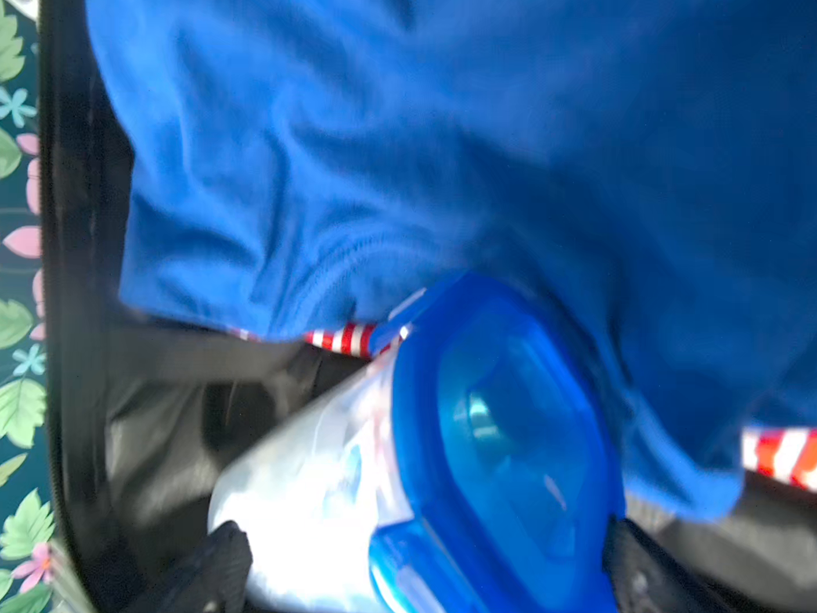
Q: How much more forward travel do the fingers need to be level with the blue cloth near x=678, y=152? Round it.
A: About 4 cm.
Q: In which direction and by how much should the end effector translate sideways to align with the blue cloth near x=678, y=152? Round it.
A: 7 cm to the right.
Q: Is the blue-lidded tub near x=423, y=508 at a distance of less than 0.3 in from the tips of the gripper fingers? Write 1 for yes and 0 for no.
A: 0
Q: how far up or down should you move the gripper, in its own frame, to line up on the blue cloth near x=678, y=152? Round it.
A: 8 cm up.
